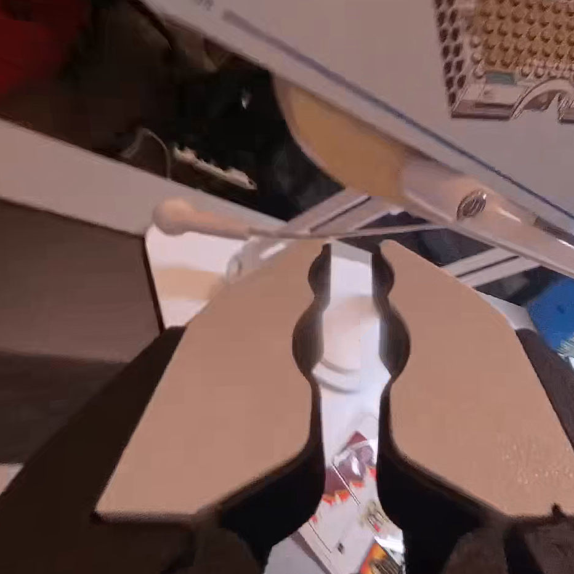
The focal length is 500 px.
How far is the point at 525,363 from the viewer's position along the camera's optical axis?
8.3 centimetres

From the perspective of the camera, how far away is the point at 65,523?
2.63 inches

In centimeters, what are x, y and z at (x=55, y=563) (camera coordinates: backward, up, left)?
(-6.3, -3.2, 2.6)

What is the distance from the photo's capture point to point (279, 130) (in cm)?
198.3

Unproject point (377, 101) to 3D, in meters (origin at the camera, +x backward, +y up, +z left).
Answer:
(-0.128, 0.049, -0.025)

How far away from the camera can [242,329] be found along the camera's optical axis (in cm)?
9.7

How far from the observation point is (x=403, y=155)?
14.9 cm

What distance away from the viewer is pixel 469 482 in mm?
65

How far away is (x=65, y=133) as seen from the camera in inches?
60.13

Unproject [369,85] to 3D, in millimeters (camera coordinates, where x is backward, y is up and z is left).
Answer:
(-124, 51, -22)

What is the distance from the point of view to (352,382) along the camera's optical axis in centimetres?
31.2

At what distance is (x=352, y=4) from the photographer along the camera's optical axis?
11.0 centimetres
